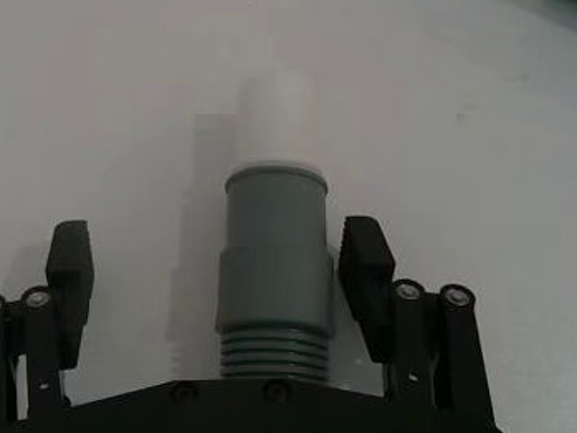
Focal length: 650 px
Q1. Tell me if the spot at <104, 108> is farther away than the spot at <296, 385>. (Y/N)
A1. Y

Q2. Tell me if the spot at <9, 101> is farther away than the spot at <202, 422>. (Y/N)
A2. Y

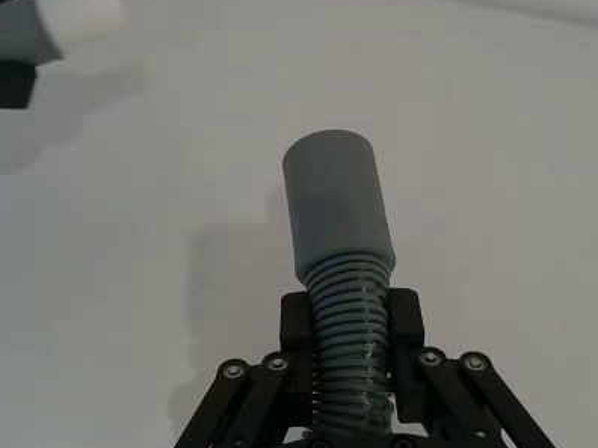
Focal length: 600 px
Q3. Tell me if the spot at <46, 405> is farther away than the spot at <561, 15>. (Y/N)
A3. N

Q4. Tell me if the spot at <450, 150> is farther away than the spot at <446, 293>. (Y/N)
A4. Y

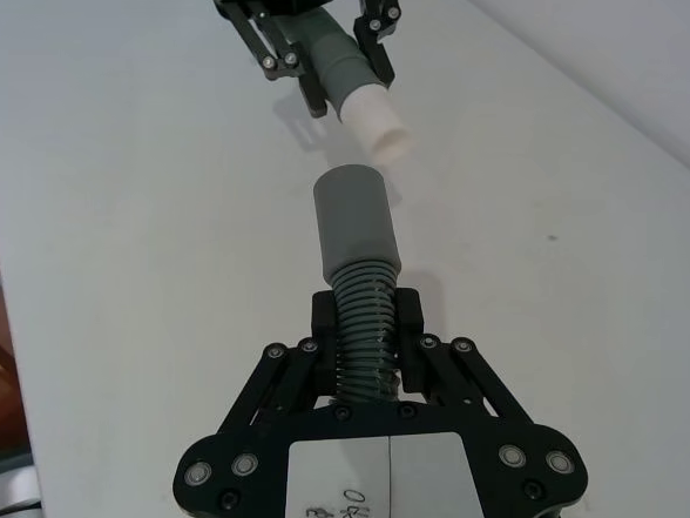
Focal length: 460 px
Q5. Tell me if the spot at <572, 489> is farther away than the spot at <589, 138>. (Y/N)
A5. N

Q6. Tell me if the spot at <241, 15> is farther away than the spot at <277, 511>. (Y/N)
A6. Y

